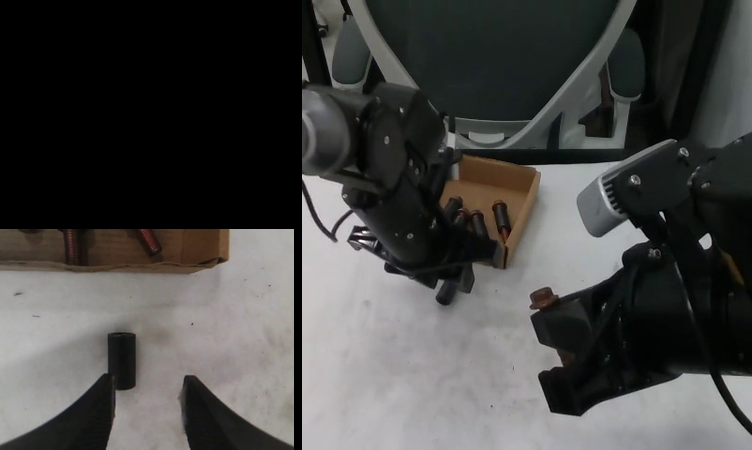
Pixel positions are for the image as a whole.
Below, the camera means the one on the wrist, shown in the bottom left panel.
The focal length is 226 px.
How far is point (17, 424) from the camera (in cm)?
14.1
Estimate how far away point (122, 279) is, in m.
0.150
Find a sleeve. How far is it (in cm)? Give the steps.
Position in the image: (121, 360)
Edges: (108, 361), (135, 361)
Span in the image = 135 - 108 = 27 px
Actual span ≈ 1.7 cm
Depth = focal length · actual span / span in the image = 226 · 1.7 / 27 = 14.2 cm
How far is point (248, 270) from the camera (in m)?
0.170
